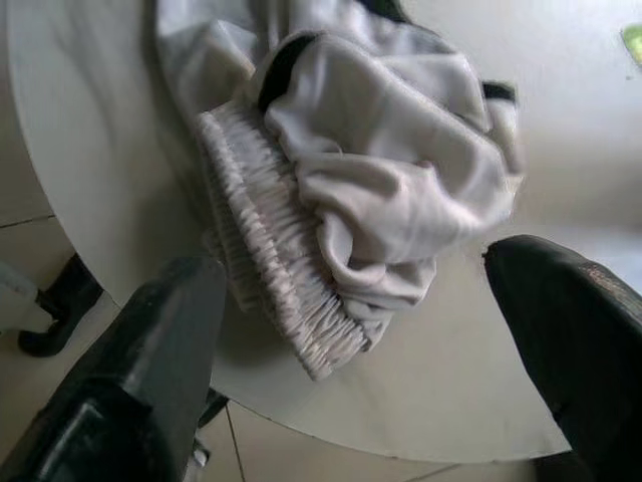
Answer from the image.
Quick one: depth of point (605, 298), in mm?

64 millimetres

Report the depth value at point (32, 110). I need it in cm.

24.3 centimetres

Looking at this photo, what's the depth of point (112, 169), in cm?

24.6 centimetres

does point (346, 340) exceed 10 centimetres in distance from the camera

yes

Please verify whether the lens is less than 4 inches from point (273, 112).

no

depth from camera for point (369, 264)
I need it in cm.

18.2 centimetres

